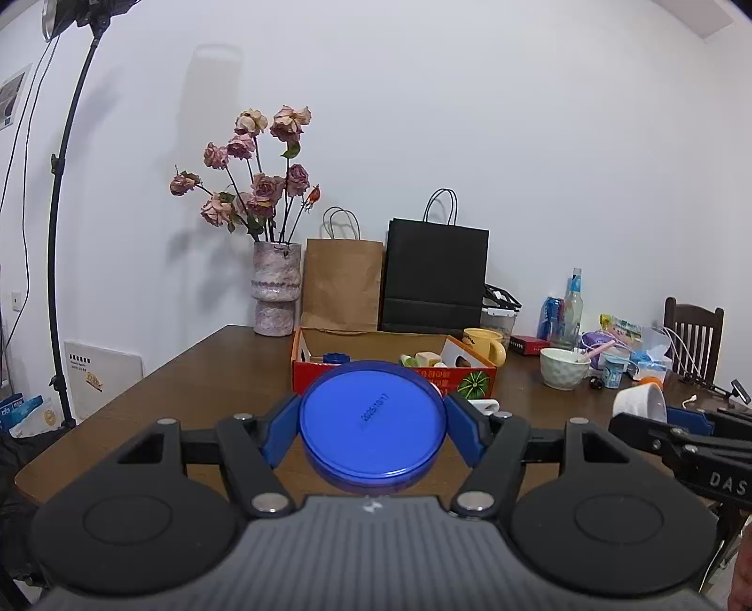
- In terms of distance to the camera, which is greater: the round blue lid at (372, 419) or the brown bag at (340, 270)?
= brown bag
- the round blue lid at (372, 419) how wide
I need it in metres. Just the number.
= 0.060
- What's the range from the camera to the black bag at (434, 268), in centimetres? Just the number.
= 86.1
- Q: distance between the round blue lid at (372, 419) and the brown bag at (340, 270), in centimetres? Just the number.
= 78.5
